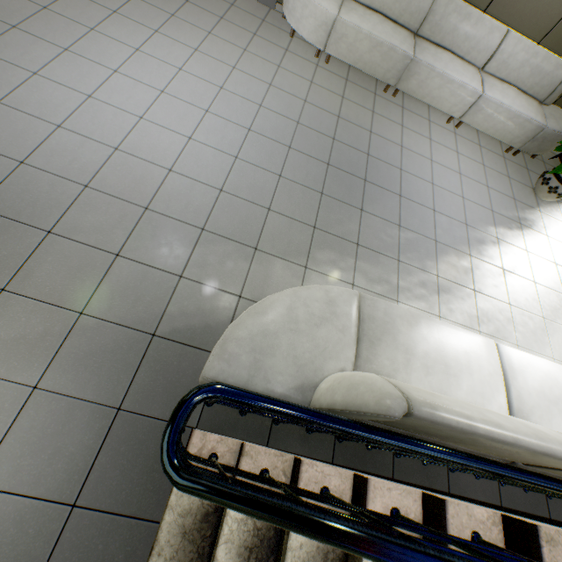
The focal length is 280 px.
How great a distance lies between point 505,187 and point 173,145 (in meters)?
4.86

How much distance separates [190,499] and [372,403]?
46.8 inches

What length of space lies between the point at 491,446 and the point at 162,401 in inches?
74.7

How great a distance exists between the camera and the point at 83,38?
3059 mm

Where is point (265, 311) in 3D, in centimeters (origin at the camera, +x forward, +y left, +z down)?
(169, 9, 18)

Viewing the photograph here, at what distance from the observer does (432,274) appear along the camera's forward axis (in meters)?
3.12

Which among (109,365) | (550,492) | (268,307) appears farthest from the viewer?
(550,492)

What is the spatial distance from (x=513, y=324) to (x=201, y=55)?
16.2 ft

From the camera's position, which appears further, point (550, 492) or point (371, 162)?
point (371, 162)

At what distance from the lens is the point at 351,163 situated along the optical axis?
352 centimetres

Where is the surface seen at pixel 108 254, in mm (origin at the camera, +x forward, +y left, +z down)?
(2172, 1334, -207)

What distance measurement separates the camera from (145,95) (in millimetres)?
2975

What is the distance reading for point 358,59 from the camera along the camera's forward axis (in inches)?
165

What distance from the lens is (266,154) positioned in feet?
10.3

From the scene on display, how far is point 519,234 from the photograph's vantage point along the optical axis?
156 inches

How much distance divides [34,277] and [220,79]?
3.03 meters

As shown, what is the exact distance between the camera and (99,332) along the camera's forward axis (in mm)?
1935

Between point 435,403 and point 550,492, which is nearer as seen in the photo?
point 435,403

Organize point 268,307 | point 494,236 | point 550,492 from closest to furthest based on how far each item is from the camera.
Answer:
1. point 268,307
2. point 550,492
3. point 494,236

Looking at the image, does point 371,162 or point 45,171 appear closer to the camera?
point 45,171

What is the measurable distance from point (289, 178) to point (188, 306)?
5.90 feet

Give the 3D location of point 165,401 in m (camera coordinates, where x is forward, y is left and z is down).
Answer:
(1.88, 0.77, 0.81)

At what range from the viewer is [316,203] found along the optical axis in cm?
305
